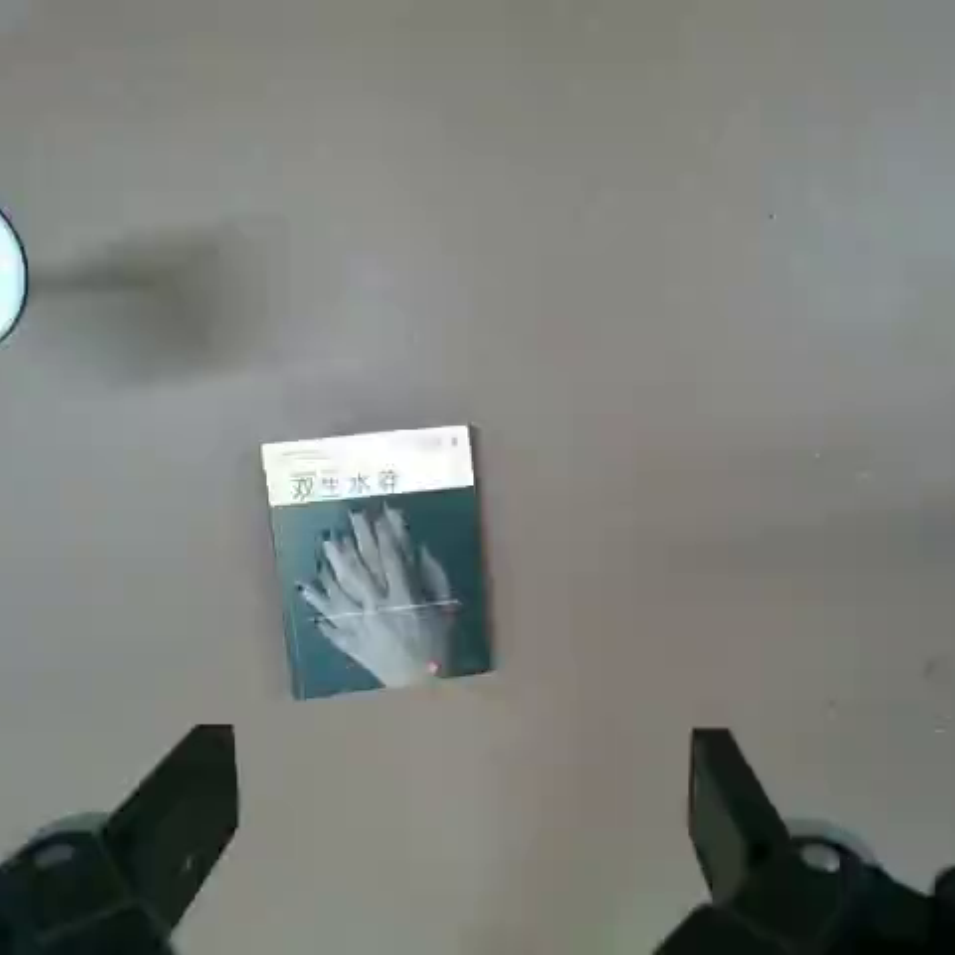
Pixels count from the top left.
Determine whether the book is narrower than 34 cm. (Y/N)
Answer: Y
